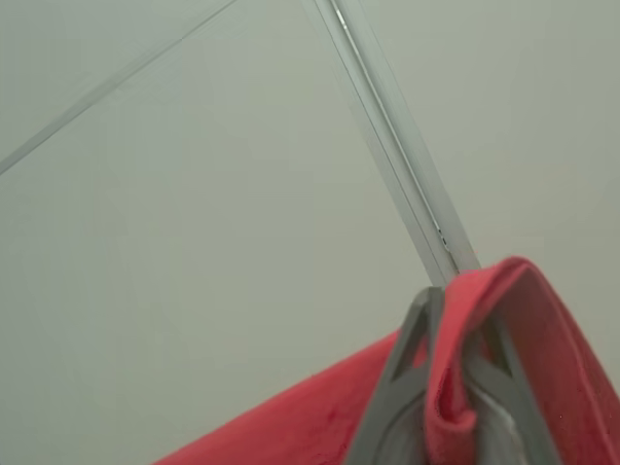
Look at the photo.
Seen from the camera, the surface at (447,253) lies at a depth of 65.0 cm.
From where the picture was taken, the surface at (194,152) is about 78.9 cm away.
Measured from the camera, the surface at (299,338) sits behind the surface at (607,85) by 21.4 cm.
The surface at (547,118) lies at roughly 57.4 cm from the camera.
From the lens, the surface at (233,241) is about 77.9 cm away.
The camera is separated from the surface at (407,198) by 65.6 cm.
